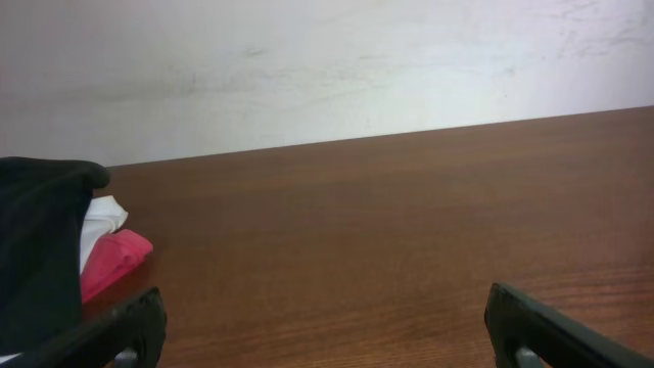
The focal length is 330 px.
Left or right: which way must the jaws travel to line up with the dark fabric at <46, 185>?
Left, judging by the image.
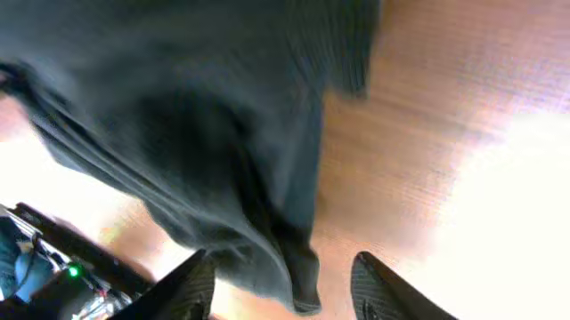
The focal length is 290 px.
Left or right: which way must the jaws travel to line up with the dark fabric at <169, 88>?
Left, judging by the image.
